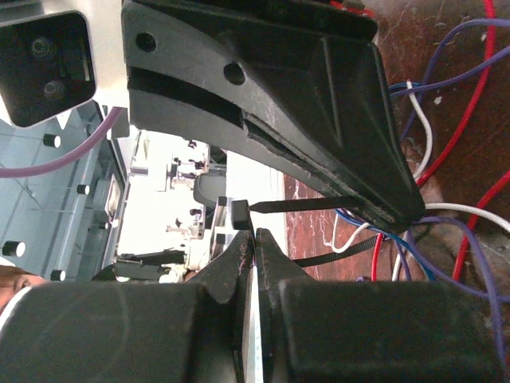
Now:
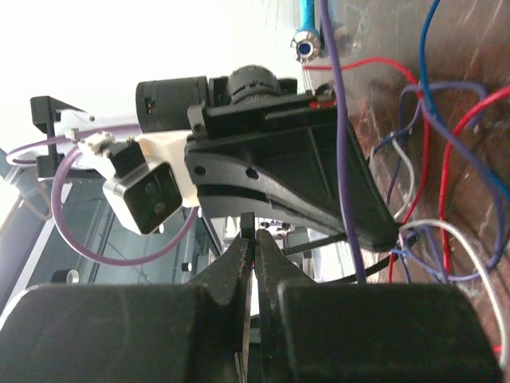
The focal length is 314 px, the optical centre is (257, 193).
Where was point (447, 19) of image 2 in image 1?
out of view
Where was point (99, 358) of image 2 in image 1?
on the gripper
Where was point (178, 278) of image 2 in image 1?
[72, 201]
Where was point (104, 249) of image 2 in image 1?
out of view
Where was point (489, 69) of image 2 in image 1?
out of view
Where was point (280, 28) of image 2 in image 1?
out of view
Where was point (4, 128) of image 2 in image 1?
out of view
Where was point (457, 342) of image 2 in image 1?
on the gripper
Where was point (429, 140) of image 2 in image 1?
[481, 105]
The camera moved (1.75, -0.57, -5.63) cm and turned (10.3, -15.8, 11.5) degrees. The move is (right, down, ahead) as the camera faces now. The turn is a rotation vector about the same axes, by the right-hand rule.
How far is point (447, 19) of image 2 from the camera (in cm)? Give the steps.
In image 1: out of view, so can't triangulate
Estimated depth ≈ 11.7 cm
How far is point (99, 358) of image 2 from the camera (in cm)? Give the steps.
In image 1: it moves with the camera, so can't triangulate
Estimated depth ≈ 2.9 cm
